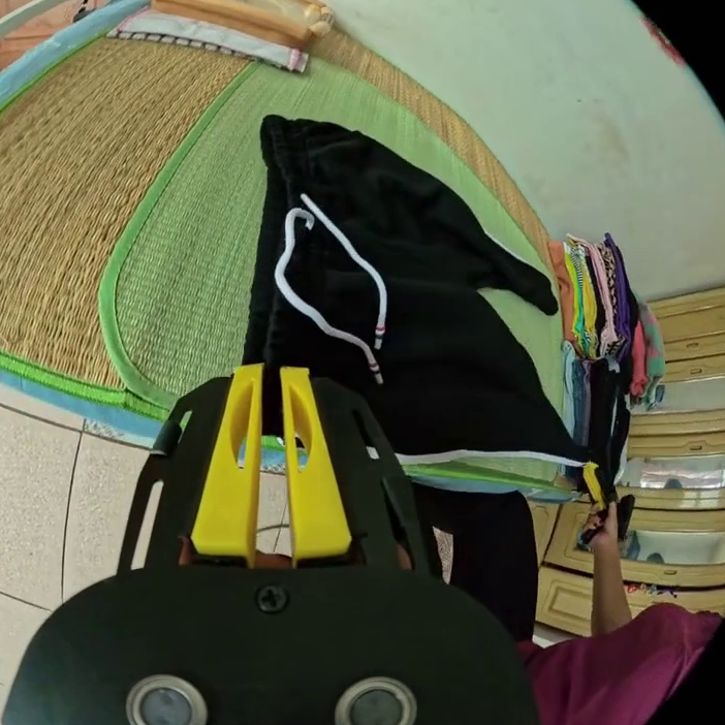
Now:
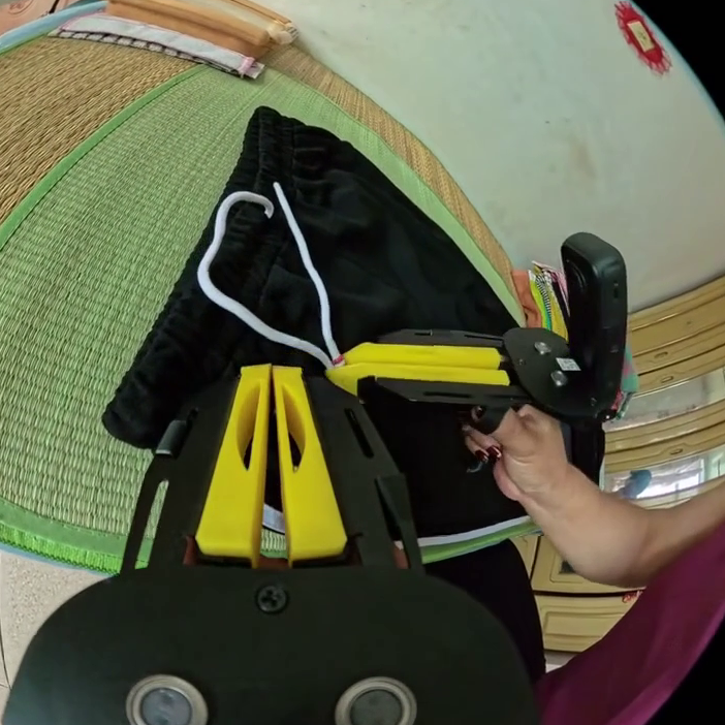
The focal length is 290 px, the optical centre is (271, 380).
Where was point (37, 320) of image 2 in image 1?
[178, 276]
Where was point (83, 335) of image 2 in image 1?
[209, 286]
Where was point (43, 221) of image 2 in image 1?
[168, 209]
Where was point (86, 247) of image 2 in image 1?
[203, 228]
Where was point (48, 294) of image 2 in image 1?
[183, 260]
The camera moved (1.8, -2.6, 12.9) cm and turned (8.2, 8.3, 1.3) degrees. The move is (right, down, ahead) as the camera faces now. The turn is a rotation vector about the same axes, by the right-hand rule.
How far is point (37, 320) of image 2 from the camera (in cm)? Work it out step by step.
In image 1: (178, 276)
Lens distortion: too large to triangulate
Depth by eye ≈ 16.4 cm
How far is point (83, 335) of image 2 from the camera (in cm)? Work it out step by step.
In image 1: (209, 286)
Lens distortion: too large to triangulate
Depth by eye ≈ 18.2 cm
